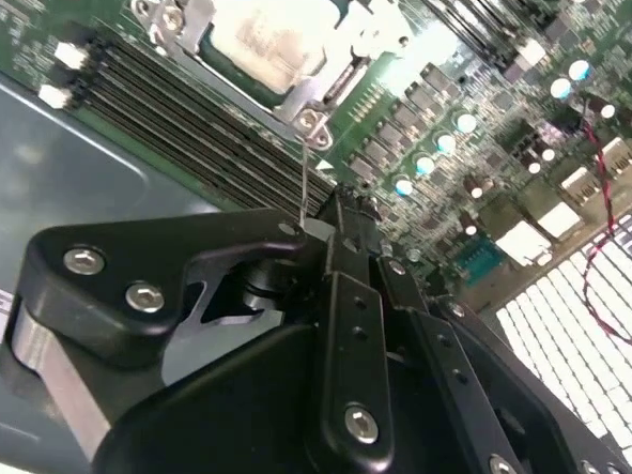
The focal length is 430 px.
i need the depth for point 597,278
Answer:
~178 millimetres
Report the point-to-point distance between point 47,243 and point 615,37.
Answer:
~219 millimetres
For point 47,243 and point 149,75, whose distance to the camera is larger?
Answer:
point 149,75
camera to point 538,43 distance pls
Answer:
~165 millimetres
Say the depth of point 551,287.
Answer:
~194 millimetres
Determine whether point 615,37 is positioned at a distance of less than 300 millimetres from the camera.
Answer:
yes
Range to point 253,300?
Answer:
~108 millimetres
